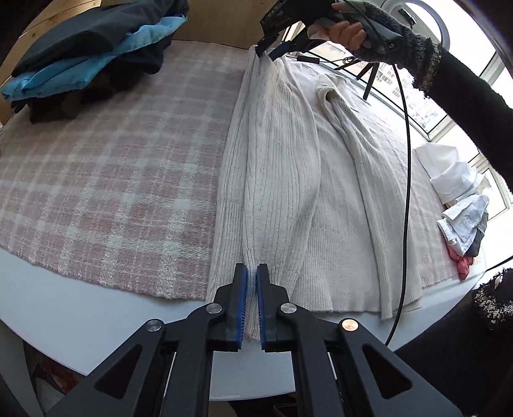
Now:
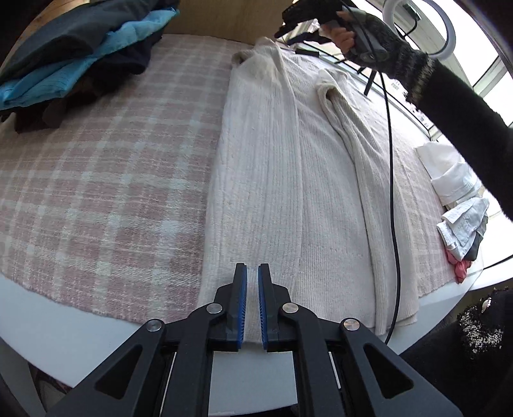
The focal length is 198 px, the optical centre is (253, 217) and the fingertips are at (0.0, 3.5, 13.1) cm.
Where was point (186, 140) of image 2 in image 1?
[198, 132]
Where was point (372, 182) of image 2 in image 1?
[370, 174]
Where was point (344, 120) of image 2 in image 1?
[343, 120]
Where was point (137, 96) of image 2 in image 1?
[150, 93]
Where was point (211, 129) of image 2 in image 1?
[221, 123]
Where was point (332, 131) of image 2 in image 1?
[332, 129]
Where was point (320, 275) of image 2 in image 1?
[324, 254]
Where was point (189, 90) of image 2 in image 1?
[199, 90]
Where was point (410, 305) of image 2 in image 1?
[414, 289]
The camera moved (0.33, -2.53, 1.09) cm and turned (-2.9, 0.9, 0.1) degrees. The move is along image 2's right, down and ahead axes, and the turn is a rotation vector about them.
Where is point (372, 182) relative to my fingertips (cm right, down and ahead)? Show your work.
In image 1: (370, 174)
Lens distortion: too large to triangulate
Depth by eye: about 20.9 cm
Right of the camera: about 14.6 cm
Down from the camera: about -4.3 cm
From the fingertips = (right, down, depth) - fingertips = (14.6, -4.3, 20.9) - (0.0, 3.5, 13.1) = (14.6, -7.8, 7.8) cm
Between the fingers? no
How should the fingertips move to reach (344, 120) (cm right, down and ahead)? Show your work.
In image 1: (343, 120)
Lens distortion: too large to triangulate
Depth by eye: about 25.0 cm
Right of the camera: about 13.7 cm
Down from the camera: about -14.6 cm
From the fingertips = (right, down, depth) - fingertips = (13.7, -14.6, 25.0) - (0.0, 3.5, 13.1) = (13.7, -18.1, 11.9) cm
Between the fingers? no
